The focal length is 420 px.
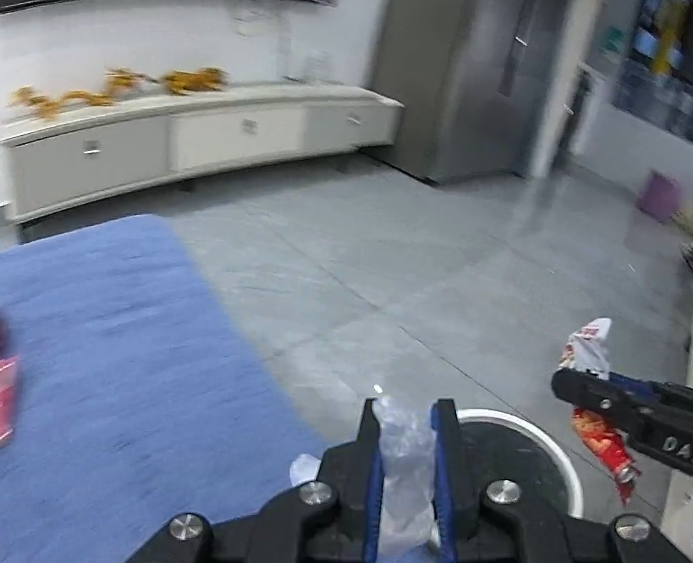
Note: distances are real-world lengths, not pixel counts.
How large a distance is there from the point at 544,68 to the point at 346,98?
4.469 ft

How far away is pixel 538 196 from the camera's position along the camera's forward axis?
96.41 inches

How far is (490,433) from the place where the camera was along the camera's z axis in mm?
583

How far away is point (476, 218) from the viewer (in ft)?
6.348

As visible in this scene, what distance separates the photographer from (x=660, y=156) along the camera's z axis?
118.10 inches

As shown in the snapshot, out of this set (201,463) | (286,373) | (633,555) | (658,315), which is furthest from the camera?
(658,315)

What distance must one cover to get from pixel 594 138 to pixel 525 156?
152.2 centimetres

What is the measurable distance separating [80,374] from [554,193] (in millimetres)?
2897

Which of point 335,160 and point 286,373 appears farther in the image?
point 335,160

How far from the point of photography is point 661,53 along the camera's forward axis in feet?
7.724

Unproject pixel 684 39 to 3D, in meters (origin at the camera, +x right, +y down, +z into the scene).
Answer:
(2.706, -2.123, 2.249)

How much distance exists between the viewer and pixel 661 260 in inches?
80.18

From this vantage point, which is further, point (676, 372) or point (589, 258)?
point (589, 258)

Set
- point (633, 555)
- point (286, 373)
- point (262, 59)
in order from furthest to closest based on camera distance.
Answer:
1. point (262, 59)
2. point (286, 373)
3. point (633, 555)

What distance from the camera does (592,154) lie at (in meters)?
3.492

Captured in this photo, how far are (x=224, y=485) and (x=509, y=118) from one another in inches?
99.67

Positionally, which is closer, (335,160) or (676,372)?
(676,372)

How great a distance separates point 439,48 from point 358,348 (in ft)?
5.182

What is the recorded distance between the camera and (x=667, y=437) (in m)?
0.128

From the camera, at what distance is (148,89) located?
54.97 inches

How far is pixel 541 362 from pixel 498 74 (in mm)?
1624

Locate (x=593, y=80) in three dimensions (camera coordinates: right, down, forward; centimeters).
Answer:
(209.6, -182.1, 295.9)

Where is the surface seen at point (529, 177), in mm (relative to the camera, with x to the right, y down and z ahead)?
(1262, -747, 2709)
